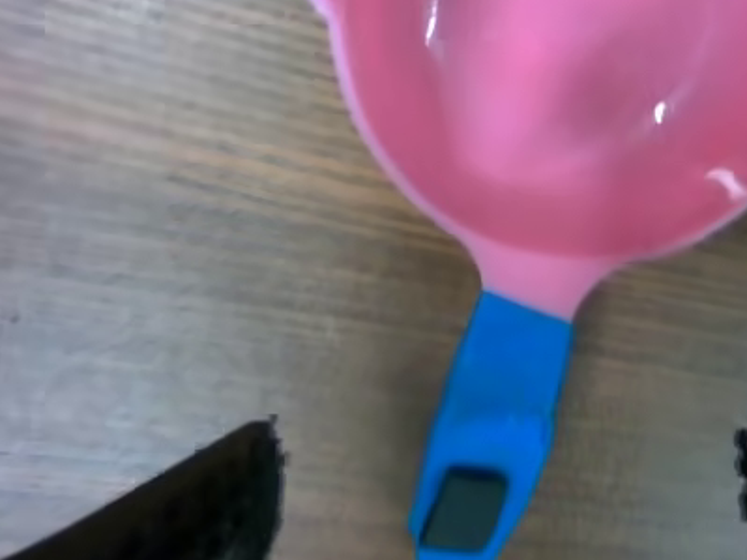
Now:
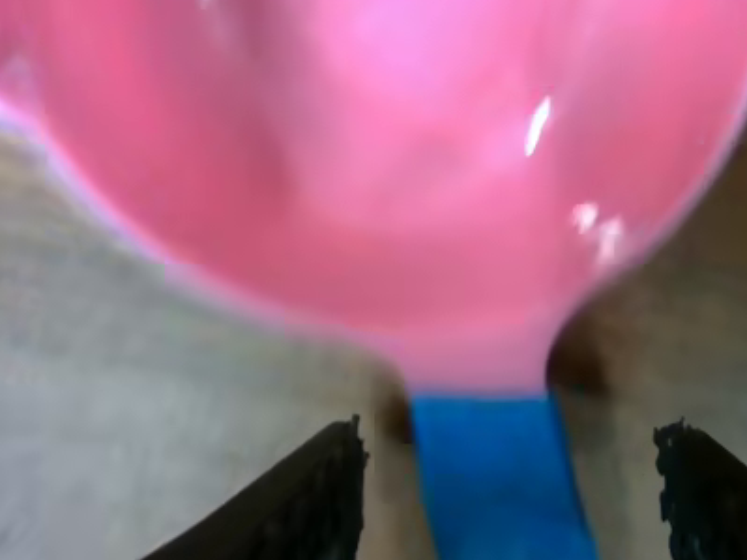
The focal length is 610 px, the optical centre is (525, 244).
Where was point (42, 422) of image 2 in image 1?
[227, 356]
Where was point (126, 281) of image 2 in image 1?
[294, 242]
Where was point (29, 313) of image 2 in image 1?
[217, 270]
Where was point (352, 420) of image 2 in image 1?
on the gripper
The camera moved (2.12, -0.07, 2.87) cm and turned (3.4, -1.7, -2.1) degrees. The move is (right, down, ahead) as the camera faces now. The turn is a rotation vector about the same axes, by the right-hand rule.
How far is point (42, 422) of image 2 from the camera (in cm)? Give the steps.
Same point in image 1: (227, 356)
Lens distortion: too large to triangulate
Depth ~ 10.3 cm
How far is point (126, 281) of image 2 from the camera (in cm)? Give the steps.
Same point in image 1: (294, 242)
Lens distortion: small
With the camera's turn undone = (294, 242) rotated by (-3.4, 1.7, 2.1) degrees = (314, 270)
Parallax in x = 314 - 126 = 188 px
Pixels from centre = 314 - 525 = -211 px
Depth = (focal length * move right - pixels from centre * move ahead) / parallax = (610 * 2.12 - (-211) * 2.87) / 188 = (1293.2 - (-605.57)) / 188 = 1898.77 / 188 = 10.1 cm
